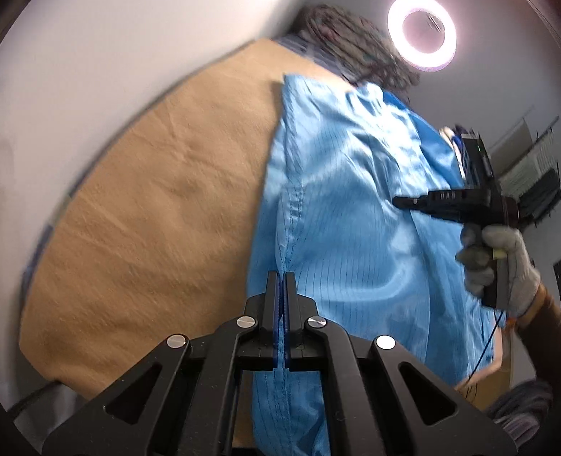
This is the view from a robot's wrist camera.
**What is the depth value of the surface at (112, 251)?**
110 mm

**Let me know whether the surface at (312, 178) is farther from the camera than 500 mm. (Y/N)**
N

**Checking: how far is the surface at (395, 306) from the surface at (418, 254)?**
94 mm

